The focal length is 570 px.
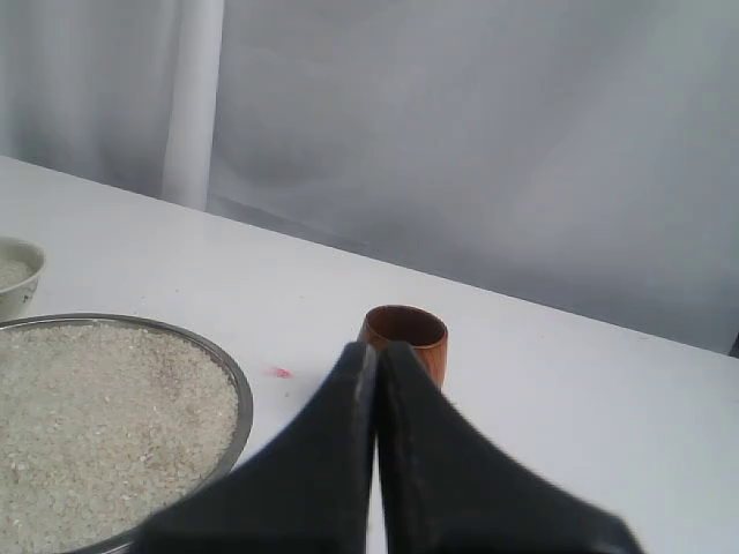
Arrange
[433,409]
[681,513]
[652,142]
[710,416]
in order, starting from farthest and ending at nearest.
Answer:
[652,142] > [710,416] > [681,513] > [433,409]

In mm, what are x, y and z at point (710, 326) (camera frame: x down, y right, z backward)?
(99, 471, -791)

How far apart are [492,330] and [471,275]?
233 mm

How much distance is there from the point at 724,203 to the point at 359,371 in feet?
2.597

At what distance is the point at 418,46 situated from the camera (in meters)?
0.777

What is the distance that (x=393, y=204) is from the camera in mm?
852

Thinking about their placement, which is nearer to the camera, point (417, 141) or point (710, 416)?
point (710, 416)

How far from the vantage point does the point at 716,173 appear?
734 millimetres

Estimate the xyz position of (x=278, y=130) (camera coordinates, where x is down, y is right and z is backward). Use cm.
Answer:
(-18.7, -13.5, -86.1)

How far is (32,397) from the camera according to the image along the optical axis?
0.371m

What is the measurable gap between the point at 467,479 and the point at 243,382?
36.9 centimetres

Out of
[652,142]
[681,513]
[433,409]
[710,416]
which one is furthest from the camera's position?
[652,142]

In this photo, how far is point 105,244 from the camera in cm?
64.7

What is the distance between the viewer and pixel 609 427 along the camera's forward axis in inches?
19.60

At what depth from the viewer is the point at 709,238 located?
0.758 m

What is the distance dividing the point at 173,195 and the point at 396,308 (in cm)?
55.8

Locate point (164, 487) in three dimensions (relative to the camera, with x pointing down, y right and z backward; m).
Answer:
(0.133, -0.116, -0.326)

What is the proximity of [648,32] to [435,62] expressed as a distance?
262mm

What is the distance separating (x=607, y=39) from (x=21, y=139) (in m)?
0.901

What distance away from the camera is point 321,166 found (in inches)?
34.00

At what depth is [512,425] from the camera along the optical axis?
47.7 cm

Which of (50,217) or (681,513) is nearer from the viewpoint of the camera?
(681,513)

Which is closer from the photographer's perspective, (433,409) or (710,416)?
(433,409)
